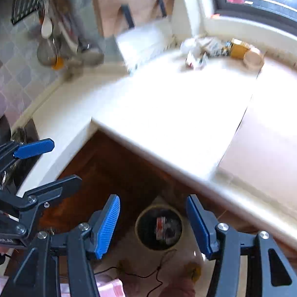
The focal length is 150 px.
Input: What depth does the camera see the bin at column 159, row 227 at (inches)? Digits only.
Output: 30.5
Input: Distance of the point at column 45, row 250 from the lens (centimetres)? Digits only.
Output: 5.0
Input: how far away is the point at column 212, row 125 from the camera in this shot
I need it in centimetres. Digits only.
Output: 22.6
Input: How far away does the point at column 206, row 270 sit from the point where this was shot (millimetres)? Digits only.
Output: 589
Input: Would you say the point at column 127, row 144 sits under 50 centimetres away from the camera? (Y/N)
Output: Y.
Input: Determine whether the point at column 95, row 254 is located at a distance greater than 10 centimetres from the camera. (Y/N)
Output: N.
